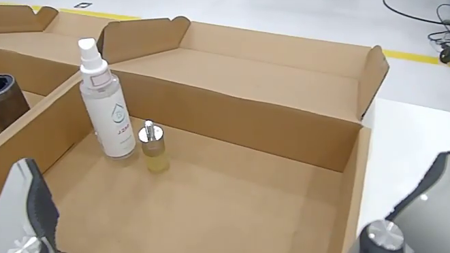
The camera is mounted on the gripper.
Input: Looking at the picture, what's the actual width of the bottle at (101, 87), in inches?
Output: 1.5
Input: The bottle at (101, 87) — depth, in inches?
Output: 12.7
